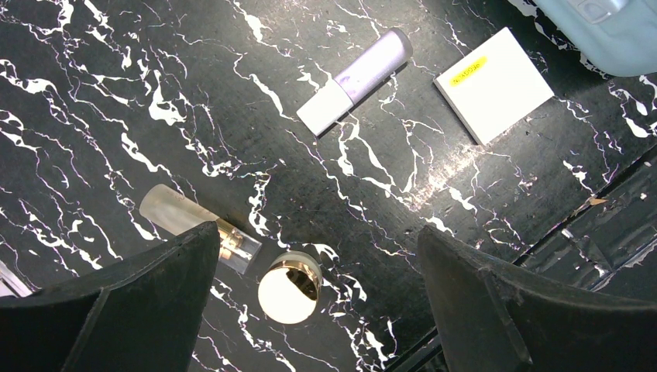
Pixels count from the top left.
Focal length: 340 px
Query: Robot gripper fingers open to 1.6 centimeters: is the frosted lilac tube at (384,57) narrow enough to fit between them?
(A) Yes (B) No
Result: (B) No
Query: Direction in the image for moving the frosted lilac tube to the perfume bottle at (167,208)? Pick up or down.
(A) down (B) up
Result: (A) down
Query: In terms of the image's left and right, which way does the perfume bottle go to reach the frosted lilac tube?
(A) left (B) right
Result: (B) right
